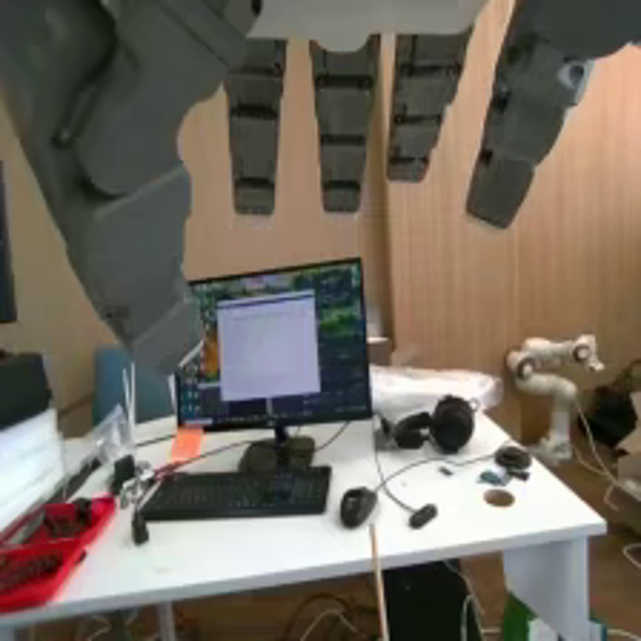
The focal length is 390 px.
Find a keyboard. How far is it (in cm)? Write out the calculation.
Pixel: (284, 493)
Endpoints: (149, 500), (326, 490)
Size in pixels = sqrt((326 - 149)^2 + (500 - 490)^2) = 177 px
Actual size: about 43.9 cm
Distance from the camera = focal length * actual size / size in pixels = 390 * 43.9 / 177 = 96.7 cm
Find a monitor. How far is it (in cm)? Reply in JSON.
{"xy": [281, 350], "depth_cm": 106.2}
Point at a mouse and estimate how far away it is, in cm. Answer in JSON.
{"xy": [356, 505], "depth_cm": 81.4}
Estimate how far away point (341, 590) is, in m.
1.769
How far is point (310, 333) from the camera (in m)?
1.056
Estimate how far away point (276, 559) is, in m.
0.744
